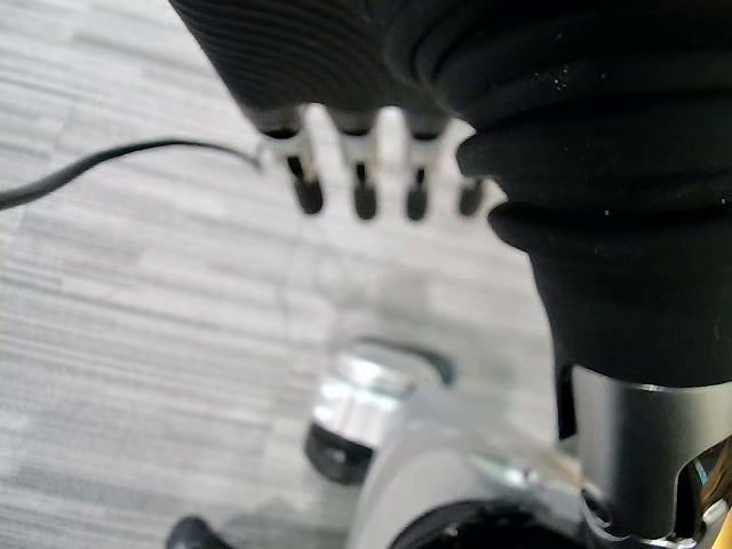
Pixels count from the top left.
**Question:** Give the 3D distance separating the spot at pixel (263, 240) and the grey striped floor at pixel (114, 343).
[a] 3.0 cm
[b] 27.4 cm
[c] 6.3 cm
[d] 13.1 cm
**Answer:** b

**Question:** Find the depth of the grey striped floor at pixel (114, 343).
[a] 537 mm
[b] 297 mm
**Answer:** a

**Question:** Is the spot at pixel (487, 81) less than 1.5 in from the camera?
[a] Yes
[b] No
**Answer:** b

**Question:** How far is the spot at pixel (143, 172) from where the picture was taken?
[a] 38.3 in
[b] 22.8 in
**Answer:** b

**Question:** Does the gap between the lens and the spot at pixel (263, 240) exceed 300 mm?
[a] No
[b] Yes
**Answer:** b

